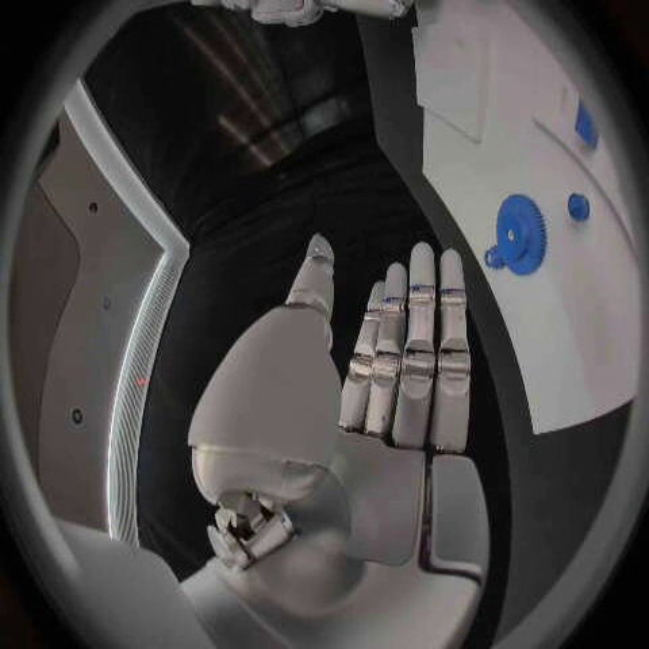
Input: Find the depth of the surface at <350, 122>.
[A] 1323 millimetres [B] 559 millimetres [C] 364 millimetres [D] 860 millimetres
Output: D
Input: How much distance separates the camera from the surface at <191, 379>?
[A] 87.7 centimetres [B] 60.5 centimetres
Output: A
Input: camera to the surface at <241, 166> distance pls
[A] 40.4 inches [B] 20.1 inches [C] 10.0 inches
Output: A
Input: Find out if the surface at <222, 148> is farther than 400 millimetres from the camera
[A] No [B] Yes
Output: B
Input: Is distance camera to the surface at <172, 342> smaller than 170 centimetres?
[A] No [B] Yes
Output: B
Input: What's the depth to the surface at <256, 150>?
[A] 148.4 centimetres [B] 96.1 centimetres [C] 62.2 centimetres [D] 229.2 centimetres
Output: B
